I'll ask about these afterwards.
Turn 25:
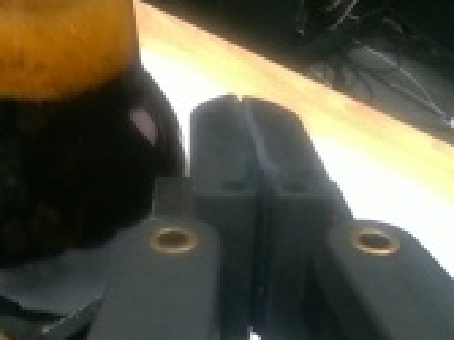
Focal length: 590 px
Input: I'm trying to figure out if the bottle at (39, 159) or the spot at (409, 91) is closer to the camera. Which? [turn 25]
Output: the bottle at (39, 159)
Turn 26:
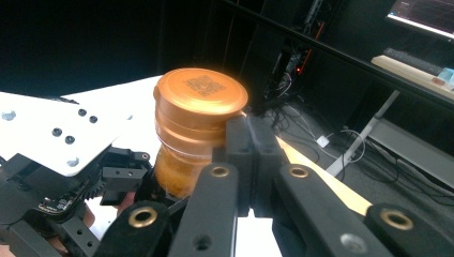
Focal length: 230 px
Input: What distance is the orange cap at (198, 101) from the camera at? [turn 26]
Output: approx. 0.10 m
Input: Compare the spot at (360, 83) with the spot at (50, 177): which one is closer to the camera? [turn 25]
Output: the spot at (50, 177)
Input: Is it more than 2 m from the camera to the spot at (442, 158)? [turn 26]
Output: no
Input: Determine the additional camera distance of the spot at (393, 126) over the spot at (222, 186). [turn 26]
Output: approx. 1.31 m
